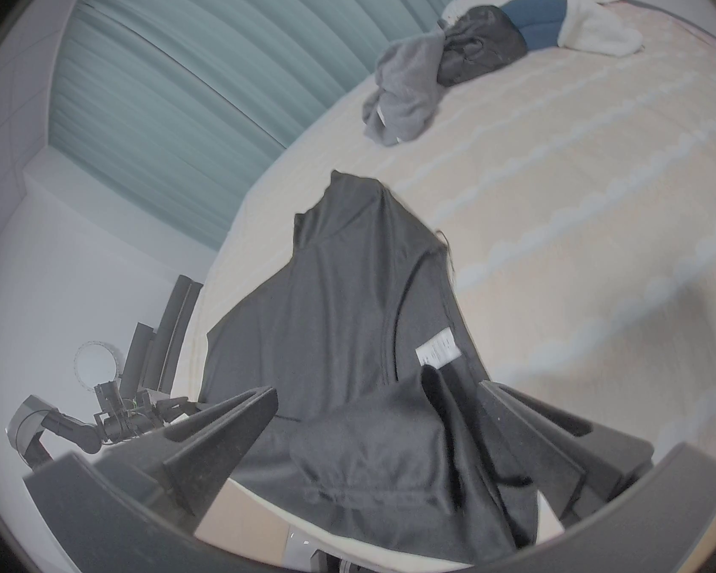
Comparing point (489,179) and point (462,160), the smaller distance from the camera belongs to point (489,179).
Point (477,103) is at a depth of 8.9 in.
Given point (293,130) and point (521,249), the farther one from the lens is point (293,130).
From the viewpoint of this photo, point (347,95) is 34.0 in away.
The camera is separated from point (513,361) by 4.5 in.
